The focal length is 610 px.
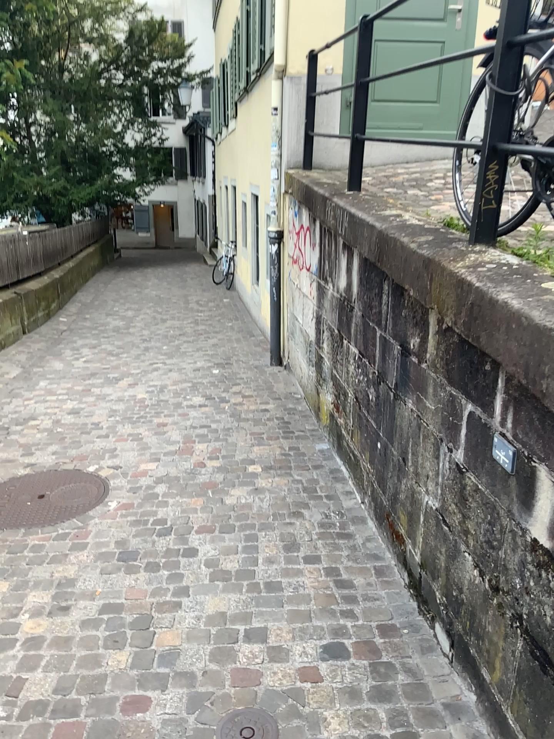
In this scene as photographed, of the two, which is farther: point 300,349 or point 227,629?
point 300,349

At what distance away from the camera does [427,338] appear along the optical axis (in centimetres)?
225

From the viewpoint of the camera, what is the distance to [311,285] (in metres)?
4.53

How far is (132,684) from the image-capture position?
6.66ft

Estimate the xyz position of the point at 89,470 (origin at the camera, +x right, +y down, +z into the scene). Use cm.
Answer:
(-116, 68, 381)

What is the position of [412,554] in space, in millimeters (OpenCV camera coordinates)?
(554, 780, 2479)

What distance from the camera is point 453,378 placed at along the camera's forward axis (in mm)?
2037

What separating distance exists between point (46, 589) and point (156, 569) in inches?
18.1

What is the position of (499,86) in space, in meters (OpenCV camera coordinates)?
(0.74, -0.91, 2.04)

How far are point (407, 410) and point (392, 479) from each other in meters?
0.40

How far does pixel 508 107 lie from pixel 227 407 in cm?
323

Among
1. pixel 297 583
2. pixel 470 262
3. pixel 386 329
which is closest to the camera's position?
pixel 470 262

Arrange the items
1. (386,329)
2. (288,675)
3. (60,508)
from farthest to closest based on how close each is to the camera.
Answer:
(60,508) → (386,329) → (288,675)

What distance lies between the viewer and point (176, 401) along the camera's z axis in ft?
16.3

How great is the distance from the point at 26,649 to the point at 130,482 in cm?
143

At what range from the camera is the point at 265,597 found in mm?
2510

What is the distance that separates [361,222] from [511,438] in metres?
1.55

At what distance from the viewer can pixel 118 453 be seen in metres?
4.03

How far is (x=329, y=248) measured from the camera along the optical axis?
3992mm

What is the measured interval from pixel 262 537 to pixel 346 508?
0.53 metres

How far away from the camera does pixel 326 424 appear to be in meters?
4.29
